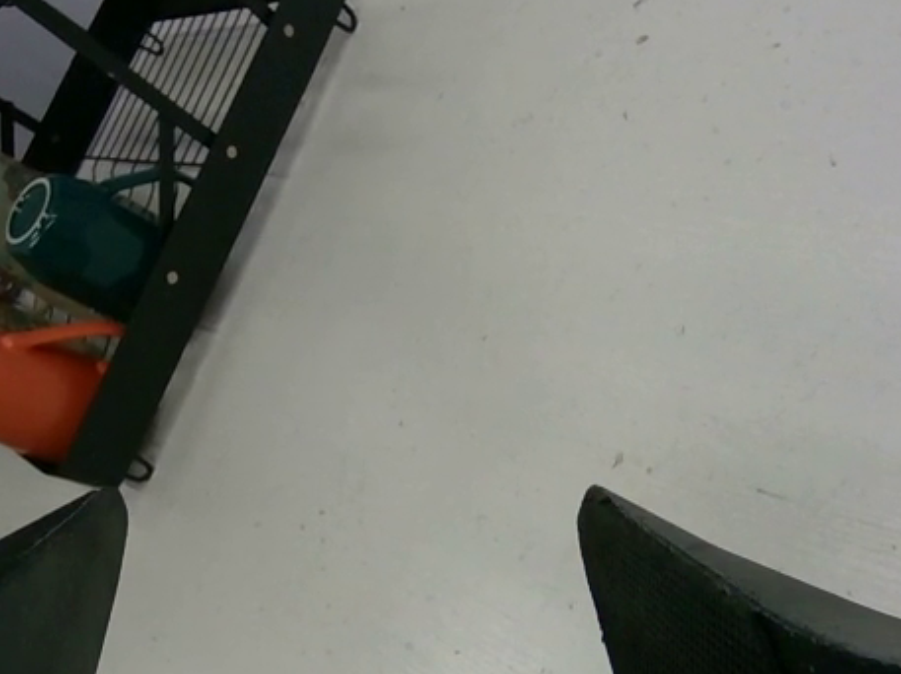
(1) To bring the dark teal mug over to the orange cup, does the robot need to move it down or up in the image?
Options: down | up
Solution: down
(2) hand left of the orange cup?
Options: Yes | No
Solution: No
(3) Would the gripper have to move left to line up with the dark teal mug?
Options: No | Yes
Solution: Yes
